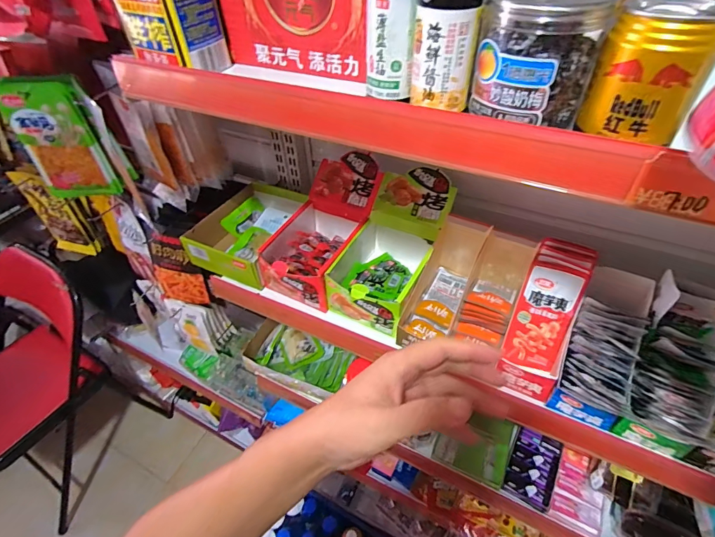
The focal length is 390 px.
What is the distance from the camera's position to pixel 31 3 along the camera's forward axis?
388 mm

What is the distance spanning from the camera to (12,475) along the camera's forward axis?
4.558ft

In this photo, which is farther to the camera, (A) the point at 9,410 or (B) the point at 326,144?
(A) the point at 9,410

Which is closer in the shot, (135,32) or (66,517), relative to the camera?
(135,32)

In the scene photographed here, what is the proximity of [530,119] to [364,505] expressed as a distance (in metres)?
1.235

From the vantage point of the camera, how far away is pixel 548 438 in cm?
76.0

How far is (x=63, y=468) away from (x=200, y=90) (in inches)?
53.59

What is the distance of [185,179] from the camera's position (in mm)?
664

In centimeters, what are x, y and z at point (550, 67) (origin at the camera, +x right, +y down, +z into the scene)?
(12.8, -13.4, 26.1)

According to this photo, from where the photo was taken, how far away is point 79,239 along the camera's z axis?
103.4 cm

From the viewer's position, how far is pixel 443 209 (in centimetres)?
62.9

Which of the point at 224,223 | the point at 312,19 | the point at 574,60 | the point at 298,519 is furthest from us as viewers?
the point at 298,519

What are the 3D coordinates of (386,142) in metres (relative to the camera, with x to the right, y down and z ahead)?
(0.038, -0.163, 0.507)

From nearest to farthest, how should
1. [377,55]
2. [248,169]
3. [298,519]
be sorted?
[377,55], [248,169], [298,519]

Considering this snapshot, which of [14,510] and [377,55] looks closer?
[377,55]

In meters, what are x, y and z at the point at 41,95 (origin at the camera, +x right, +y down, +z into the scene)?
(-0.497, -0.271, 0.615)

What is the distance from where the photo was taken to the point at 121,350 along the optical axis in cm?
141.1

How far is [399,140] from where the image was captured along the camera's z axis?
0.499 meters

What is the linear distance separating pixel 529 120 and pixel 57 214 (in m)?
1.134

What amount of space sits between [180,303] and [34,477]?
1014 mm

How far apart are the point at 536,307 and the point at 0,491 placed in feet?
6.078

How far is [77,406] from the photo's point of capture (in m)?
1.177

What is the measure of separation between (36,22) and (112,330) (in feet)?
3.720
